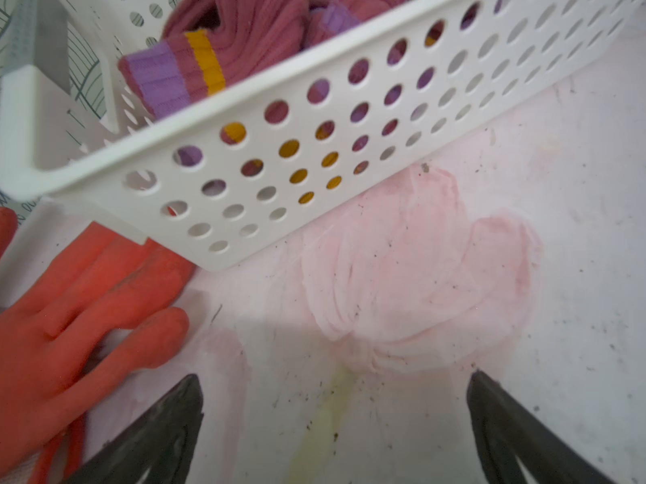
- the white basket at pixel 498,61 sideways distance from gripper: Right 7.1cm
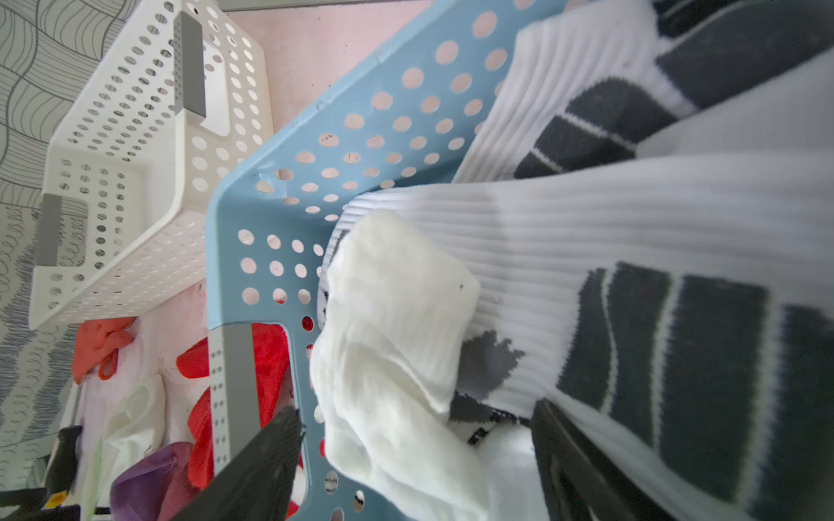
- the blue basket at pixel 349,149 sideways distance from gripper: Left 3.2cm
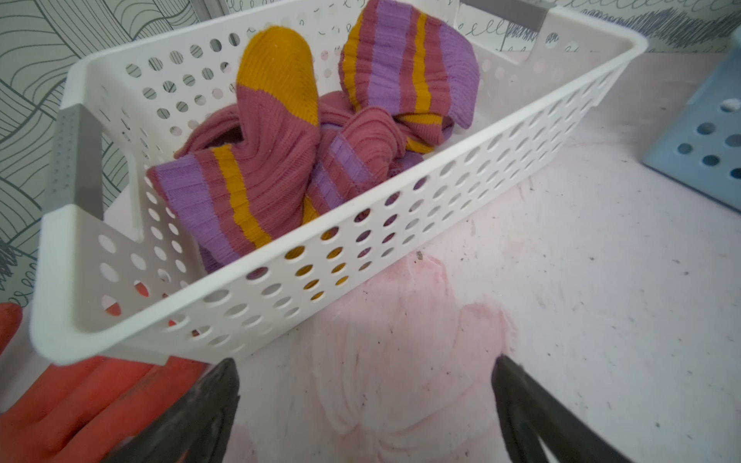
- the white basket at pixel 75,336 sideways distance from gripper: Left 8.0cm
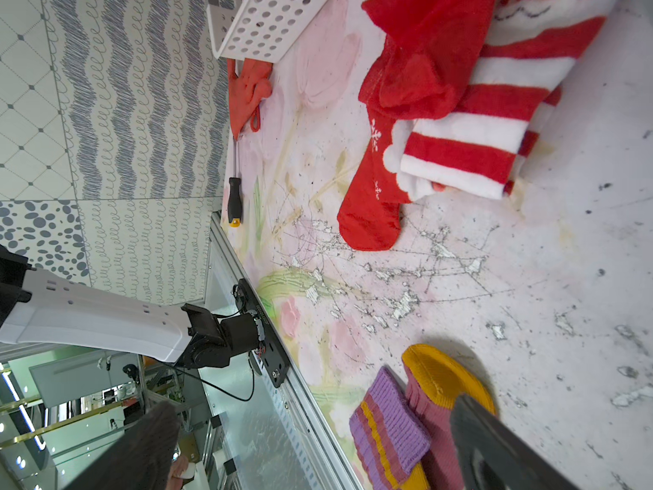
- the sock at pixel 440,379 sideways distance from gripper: Right 10.2cm
